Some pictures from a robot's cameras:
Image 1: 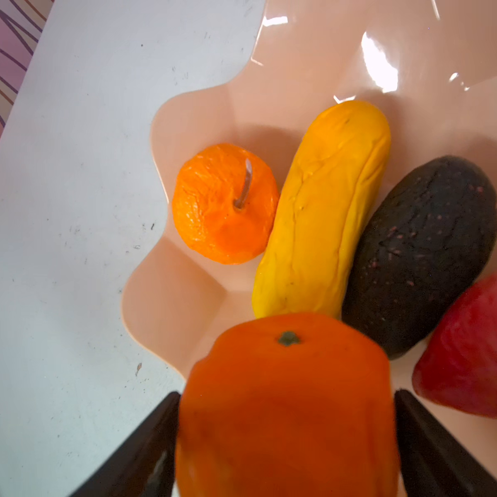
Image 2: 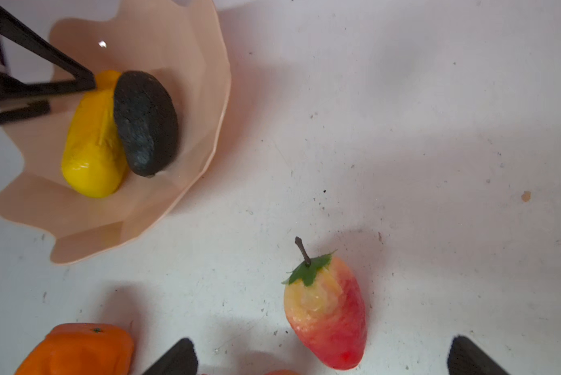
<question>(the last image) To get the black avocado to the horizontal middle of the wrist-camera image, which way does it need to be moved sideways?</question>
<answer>Right</answer>
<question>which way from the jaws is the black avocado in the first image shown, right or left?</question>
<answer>Right</answer>
